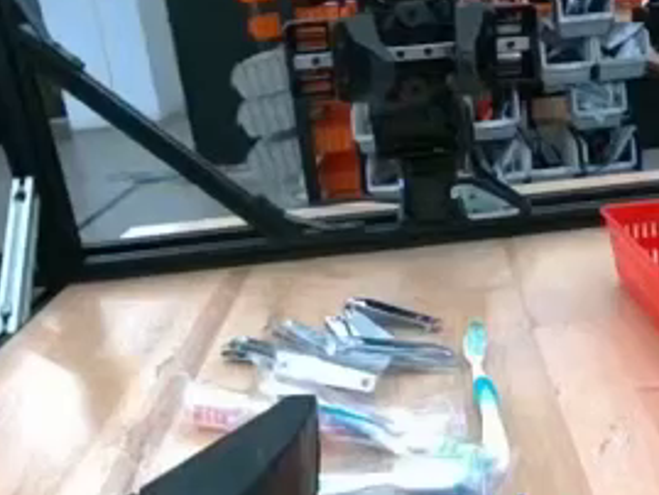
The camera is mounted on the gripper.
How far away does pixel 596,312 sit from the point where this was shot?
roughly 55.0 centimeters
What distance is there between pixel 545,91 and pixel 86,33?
roughly 366.9 centimeters
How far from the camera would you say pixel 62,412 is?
roughly 52.8 centimeters
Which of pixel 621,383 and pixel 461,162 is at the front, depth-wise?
pixel 621,383
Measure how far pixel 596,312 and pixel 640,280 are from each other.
roughly 4.2 centimeters
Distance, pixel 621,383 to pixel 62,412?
roughly 35.4 centimeters
